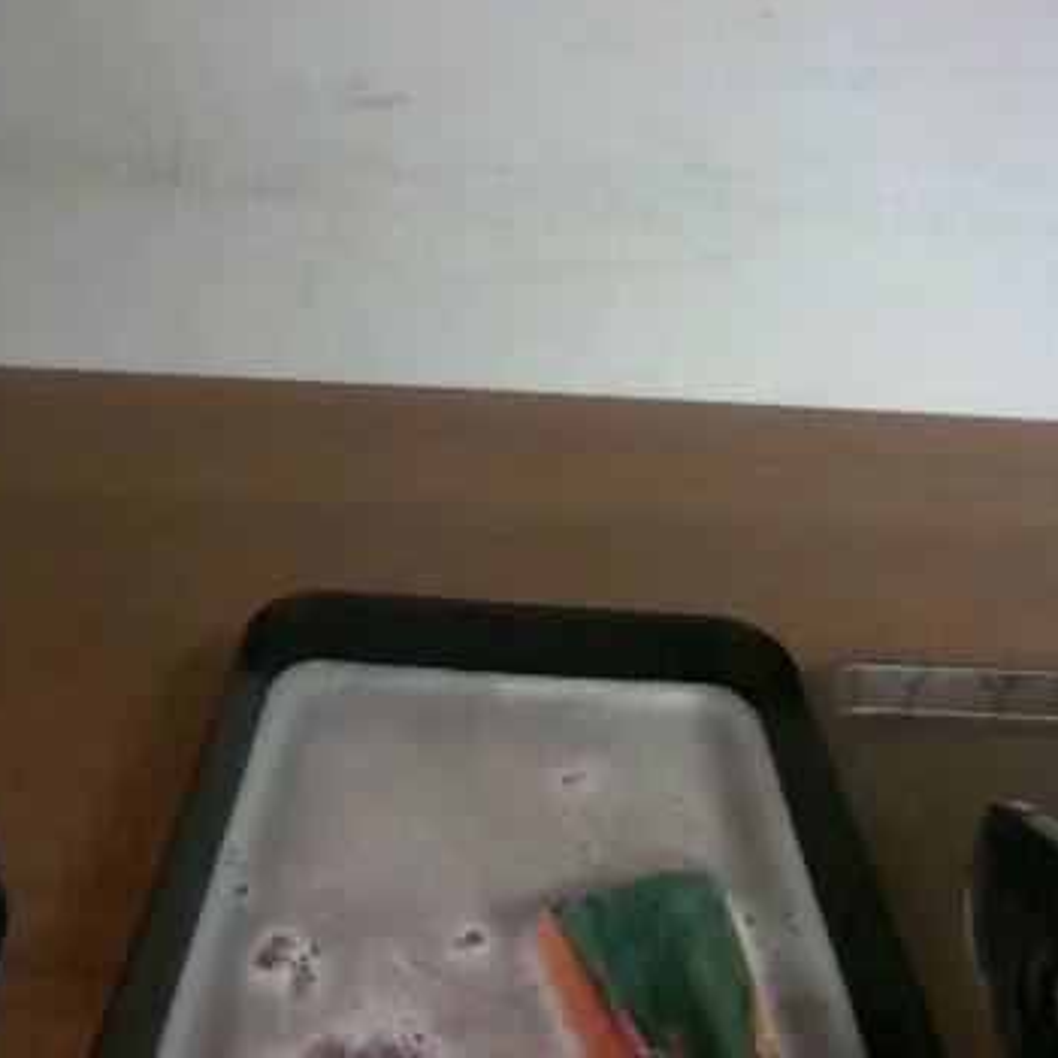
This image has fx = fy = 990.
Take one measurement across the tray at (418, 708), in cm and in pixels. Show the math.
Real size ≈ 19.7 cm
Edges: (179, 825), (850, 825)
Size in pixels = 850 − 179 = 671 px
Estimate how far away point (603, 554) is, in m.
0.47
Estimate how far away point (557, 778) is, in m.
0.32
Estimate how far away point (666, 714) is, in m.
0.35
